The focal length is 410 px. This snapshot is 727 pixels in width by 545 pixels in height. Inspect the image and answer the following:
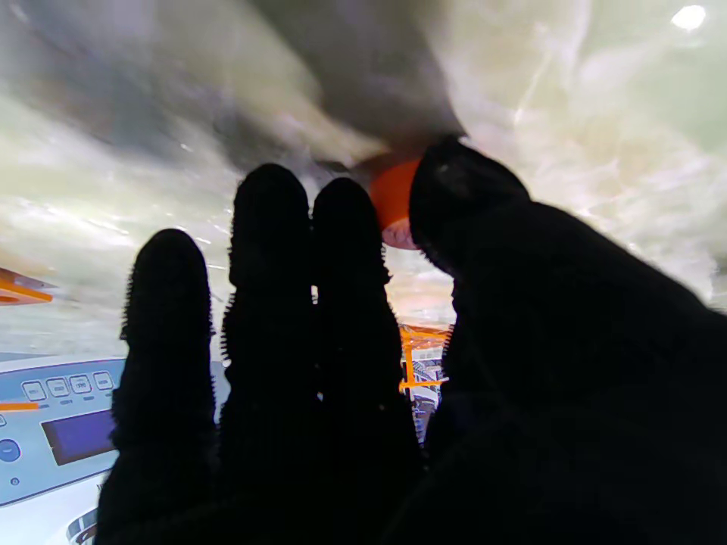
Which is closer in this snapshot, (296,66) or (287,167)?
(296,66)

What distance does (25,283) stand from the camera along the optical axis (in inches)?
7.01

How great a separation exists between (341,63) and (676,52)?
57mm

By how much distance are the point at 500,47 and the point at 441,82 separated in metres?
0.011

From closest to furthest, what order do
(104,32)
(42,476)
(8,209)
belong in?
1. (104,32)
2. (8,209)
3. (42,476)

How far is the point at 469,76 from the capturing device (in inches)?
2.88

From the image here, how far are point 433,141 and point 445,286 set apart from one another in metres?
0.158

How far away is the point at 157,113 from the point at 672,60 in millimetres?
93

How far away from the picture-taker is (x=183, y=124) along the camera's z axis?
0.263 ft

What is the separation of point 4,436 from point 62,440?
0.075 meters

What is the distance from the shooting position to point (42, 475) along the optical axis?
0.534 m

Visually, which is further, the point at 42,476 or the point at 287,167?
the point at 42,476

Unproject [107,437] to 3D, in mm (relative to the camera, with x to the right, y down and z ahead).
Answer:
(-399, 257, 629)

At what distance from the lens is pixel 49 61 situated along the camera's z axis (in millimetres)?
63

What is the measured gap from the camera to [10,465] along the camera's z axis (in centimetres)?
50.4

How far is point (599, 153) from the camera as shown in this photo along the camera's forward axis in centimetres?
10.2

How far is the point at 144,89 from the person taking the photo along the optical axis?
2.77 inches

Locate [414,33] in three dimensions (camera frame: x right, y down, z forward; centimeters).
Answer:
(0.8, -3.7, 6.4)

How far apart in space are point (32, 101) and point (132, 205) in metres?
0.044

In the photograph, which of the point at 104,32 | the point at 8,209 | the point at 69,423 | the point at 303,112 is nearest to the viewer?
the point at 104,32

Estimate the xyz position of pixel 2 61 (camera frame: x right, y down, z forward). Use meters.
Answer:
(-0.056, -0.033, 0.062)

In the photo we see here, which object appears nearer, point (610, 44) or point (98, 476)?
point (610, 44)

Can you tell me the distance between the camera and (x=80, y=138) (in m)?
0.082
